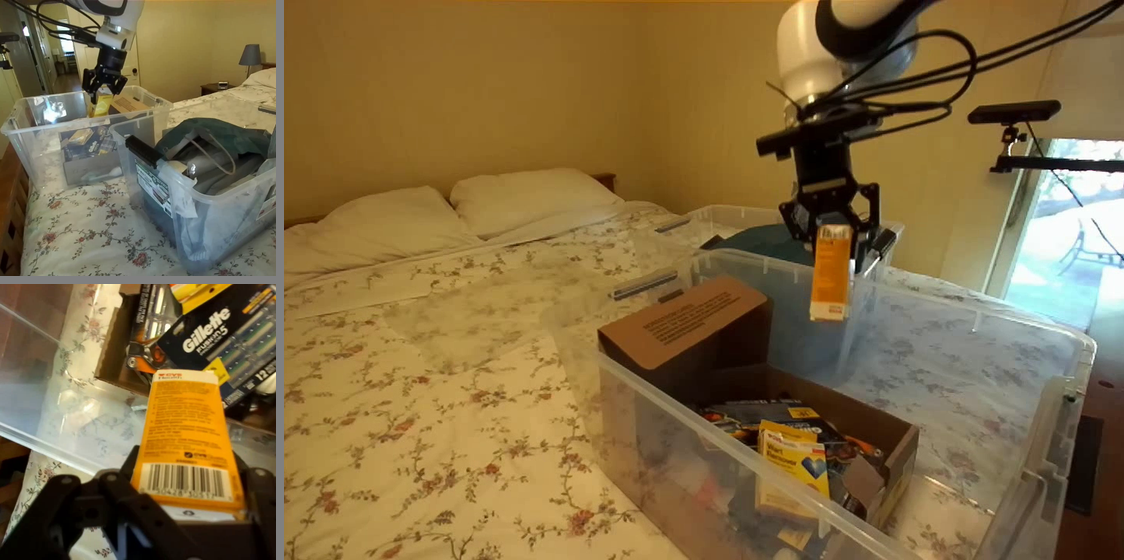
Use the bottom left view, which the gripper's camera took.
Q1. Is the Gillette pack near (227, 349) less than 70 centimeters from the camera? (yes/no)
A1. Yes

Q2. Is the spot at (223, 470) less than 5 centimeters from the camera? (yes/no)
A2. No

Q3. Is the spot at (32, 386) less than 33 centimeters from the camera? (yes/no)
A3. No

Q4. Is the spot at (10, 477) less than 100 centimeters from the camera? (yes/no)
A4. Yes

